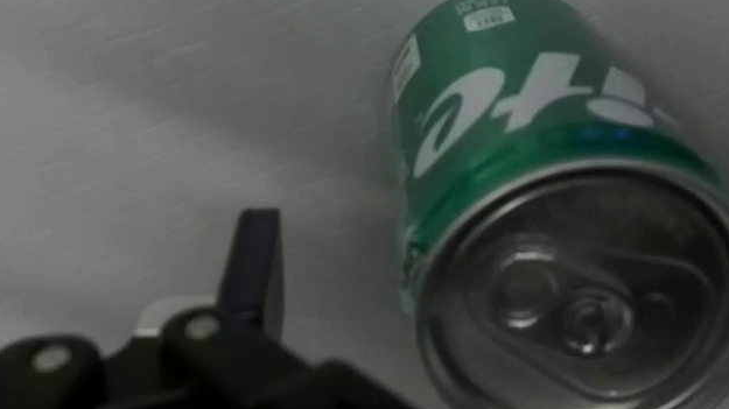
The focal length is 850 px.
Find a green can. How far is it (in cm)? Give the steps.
Position in the image: (583, 270)
Edges: (401, 213), (723, 193)
Apparent span = √((723 − 401)² + (213 − 193)²) = 323 px
Actual span ≈ 4.9 cm
Depth = focal length × actual span ÷ apparent span = 850 × 4.9 ÷ 323 = 12.9 cm
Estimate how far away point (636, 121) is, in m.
0.13
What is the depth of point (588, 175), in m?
0.12
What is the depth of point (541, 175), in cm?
12.3
